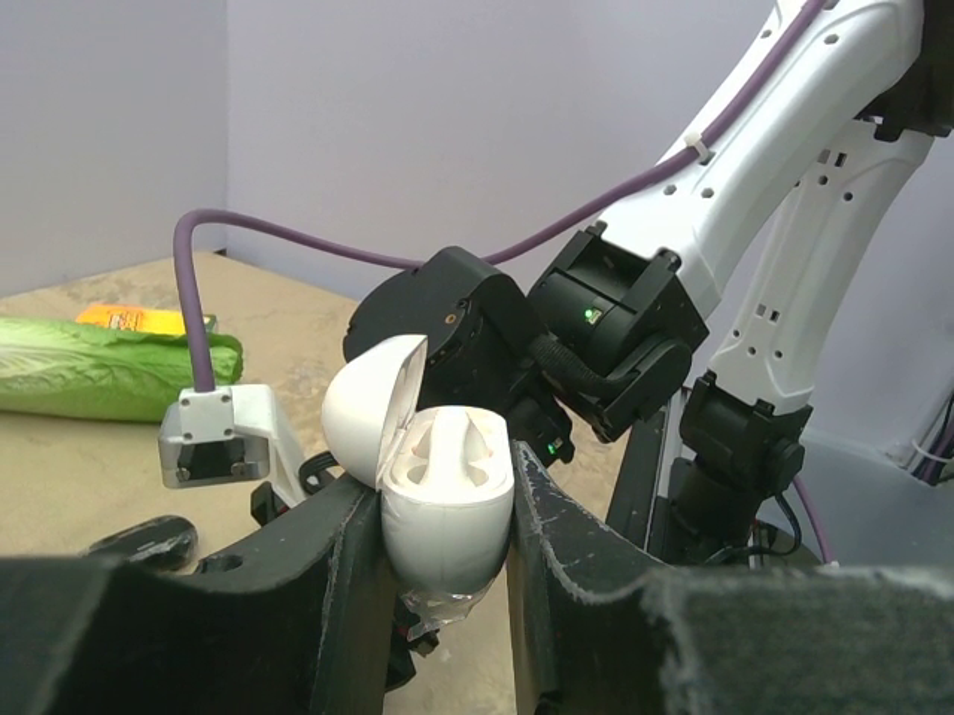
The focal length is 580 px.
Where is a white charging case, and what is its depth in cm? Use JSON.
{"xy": [438, 462], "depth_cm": 10.5}
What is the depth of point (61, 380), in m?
0.454
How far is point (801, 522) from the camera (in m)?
0.554
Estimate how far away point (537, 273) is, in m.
0.785
